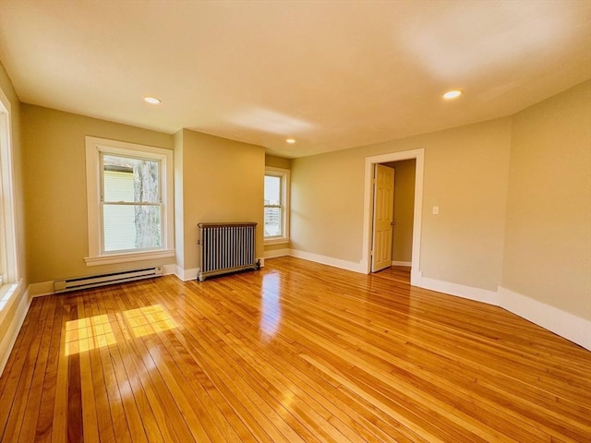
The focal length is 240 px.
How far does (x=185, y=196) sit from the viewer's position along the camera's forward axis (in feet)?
12.5

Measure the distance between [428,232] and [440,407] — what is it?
8.90 ft

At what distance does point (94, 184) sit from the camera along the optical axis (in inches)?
135

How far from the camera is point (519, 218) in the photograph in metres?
2.87

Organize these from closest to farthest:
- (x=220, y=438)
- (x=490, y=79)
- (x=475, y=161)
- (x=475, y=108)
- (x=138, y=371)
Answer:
(x=220, y=438) < (x=138, y=371) < (x=490, y=79) < (x=475, y=108) < (x=475, y=161)

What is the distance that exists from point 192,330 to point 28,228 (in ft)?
8.38

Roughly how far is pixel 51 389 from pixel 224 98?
2780 mm

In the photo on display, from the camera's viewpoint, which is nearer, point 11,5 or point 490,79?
point 11,5

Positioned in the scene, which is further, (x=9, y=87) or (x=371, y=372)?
(x=9, y=87)

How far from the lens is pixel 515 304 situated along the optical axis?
2893 millimetres

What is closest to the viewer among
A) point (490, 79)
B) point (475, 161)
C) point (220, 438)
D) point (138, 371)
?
point (220, 438)

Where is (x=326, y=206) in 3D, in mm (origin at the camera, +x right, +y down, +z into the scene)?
(666, -328, 5242)

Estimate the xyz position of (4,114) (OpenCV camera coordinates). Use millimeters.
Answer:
(-2668, -977, 2230)

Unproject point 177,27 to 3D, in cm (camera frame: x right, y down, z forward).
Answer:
(-77, -128, 160)

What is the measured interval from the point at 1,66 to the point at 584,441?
479 centimetres

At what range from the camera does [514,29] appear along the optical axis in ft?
5.05

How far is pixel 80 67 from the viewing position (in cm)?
211

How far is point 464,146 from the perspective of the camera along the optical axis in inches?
132

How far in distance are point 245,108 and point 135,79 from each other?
1.09 metres

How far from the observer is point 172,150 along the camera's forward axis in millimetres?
4066

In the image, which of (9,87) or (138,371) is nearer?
(138,371)

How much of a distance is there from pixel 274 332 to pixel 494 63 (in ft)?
9.68

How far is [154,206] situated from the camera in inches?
157
